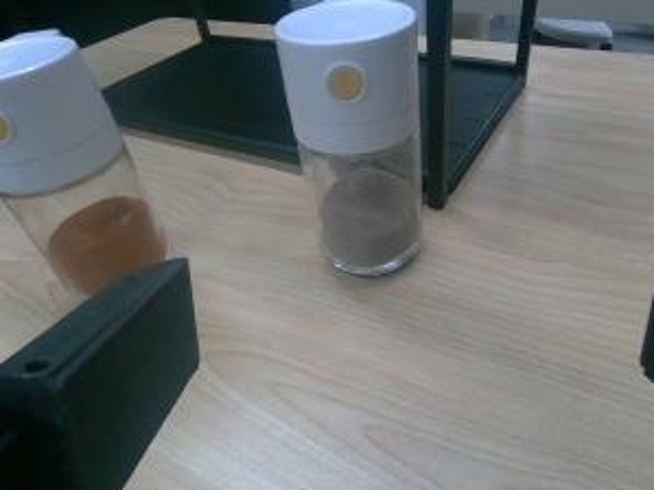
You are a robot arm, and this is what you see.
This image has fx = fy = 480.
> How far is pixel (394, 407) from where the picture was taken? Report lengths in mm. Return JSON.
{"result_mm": 211}
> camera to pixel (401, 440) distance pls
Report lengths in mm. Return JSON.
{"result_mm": 199}
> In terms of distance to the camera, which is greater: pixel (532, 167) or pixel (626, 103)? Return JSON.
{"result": "pixel (626, 103)"}
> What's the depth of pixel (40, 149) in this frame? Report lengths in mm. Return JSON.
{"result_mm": 211}
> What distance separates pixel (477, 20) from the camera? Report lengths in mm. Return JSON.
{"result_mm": 2015}
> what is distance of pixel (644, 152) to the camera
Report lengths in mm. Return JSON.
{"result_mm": 332}
